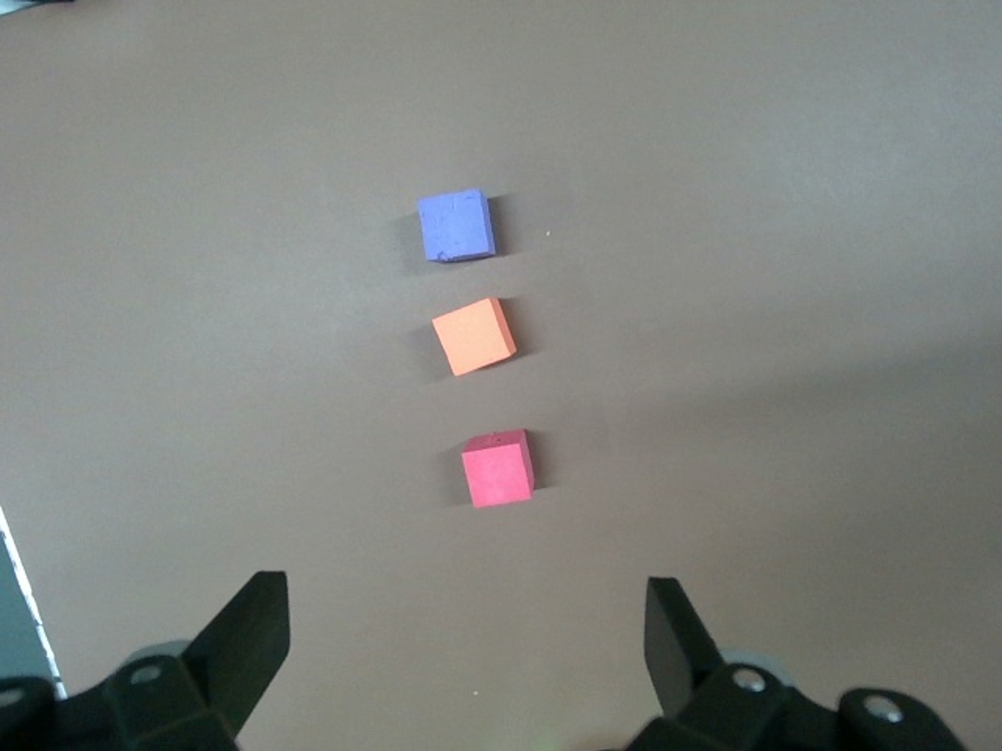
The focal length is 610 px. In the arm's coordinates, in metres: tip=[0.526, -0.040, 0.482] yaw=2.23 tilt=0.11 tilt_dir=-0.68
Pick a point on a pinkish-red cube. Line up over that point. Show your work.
Pinkish-red cube: pixel (495, 457)
Spot straight below the gripper: (544, 388)
Gap right in the picture ~ -0.047 m
Gap up in the picture ~ -0.062 m
Picture right, in the arm's axes = (cos(yaw), sin(yaw)) = (cos(2.23), sin(2.23)) = (-0.612, 0.790)
Picture up, in the arm's axes = (-sin(yaw), cos(yaw)) = (-0.790, -0.612)
Move = gap right * picture right + gap up * picture up = -0.047 * (-0.612, 0.790) + (-0.062) * (-0.790, -0.612) = (0.078, 0.001) m
Target = tip + move = (0.526, -0.040) + (0.078, 0.001) = (0.604, -0.039) m
Distance to move = sqrt(0.078**2 + 0.001**2) = 0.078 m
Lined up to begin with (within 0.02 m)? 0.078 >= 0.02, so no
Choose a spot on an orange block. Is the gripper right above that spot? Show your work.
Orange block: pixel (475, 335)
Spot straight below the gripper: (544, 388)
Gap right in the picture ~ -0.062 m
Gap up in the picture ~ 0.059 m
Picture right, in the arm's axes = (cos(yaw), sin(yaw)) = (cos(2.23), sin(2.23)) = (-0.612, 0.790)
Picture up, in the arm's axes = (-sin(yaw), cos(yaw)) = (-0.790, -0.612)
Move = gap right * picture right + gap up * picture up = -0.062 * (-0.612, 0.790) + 0.059 * (-0.790, -0.612) = (-0.009, -0.085) m
Target = tip + move = (0.526, -0.040) + (-0.009, -0.085) = (0.517, -0.125) m
Distance to move = sqrt((-0.009)**2 + (-0.085)**2) = 0.085 m
Lined up (within 0.02 m)? 0.085 >= 0.02, so no
